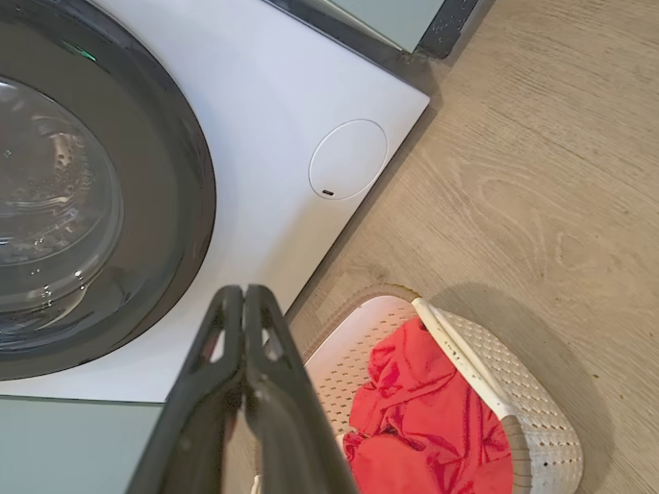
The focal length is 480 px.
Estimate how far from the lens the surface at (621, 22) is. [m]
0.500 meters

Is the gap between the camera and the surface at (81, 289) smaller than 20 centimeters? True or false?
False

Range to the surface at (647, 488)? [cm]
41.4 centimeters

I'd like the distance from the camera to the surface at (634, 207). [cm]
46.3 centimeters

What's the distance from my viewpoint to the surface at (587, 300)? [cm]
47.6 centimeters

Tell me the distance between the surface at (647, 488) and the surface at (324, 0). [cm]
51.2 centimeters

